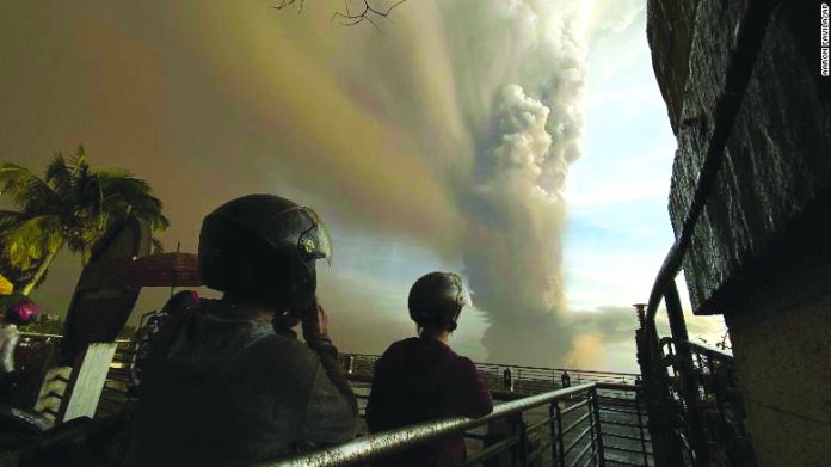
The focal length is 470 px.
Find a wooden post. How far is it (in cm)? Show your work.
Pixel: (86, 382)
Opposite edges: (67, 421), (105, 343)
Size in the image = √((105 - 67)² + (421 - 343)²) = 87 px
Actual size ≈ 78.1 cm
Depth = focal length · actual size / size in the image = 470 · 78.1 / 87 = 421.9 cm
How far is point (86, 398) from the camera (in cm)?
427.5
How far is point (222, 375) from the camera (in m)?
1.44
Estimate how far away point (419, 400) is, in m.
2.10
